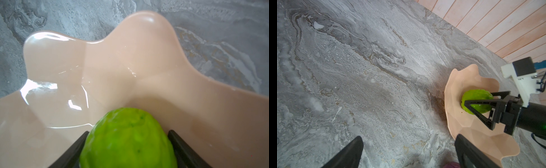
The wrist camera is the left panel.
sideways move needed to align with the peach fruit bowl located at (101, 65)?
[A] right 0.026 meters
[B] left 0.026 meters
[B] left 0.026 meters
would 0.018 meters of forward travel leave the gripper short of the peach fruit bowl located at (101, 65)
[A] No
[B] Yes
[B] Yes
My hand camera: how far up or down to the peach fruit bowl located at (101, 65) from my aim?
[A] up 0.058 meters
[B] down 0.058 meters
[A] up 0.058 meters
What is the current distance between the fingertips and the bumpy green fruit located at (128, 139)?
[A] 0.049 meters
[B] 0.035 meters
[B] 0.035 meters
